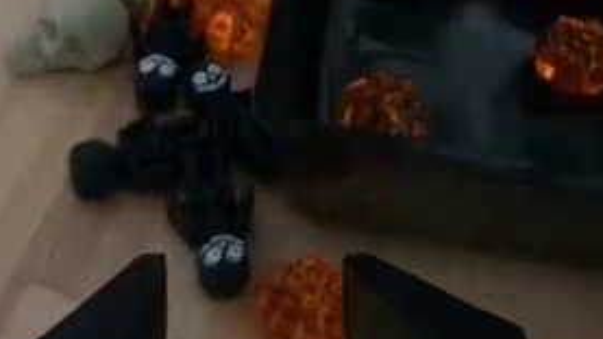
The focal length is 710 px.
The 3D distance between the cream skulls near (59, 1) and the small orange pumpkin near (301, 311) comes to 3.9 inches.
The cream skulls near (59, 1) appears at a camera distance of 6.9 inches.
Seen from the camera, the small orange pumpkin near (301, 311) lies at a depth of 6.1 inches.
